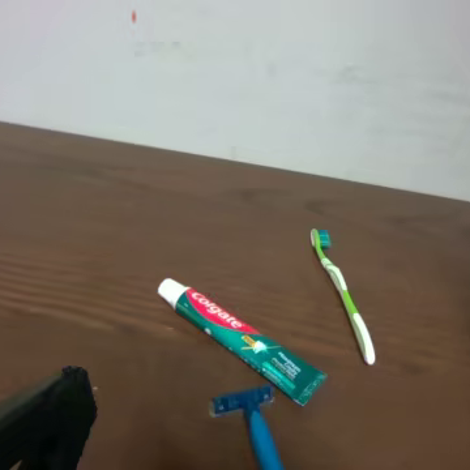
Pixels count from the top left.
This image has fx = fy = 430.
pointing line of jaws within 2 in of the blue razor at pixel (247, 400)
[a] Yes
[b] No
b
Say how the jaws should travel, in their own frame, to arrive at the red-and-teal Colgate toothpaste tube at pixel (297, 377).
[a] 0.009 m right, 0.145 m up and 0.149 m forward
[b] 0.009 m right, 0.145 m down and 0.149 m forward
b
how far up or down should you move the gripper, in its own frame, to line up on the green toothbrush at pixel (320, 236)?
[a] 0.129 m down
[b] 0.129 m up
a
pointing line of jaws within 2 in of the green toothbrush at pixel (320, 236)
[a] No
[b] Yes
a
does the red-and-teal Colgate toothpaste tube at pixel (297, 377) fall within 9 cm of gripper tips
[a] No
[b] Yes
a
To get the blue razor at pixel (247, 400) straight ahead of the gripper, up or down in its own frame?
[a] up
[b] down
b
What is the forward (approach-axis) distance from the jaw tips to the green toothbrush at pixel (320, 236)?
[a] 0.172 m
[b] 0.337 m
b
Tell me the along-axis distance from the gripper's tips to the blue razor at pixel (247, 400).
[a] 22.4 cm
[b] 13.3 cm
b
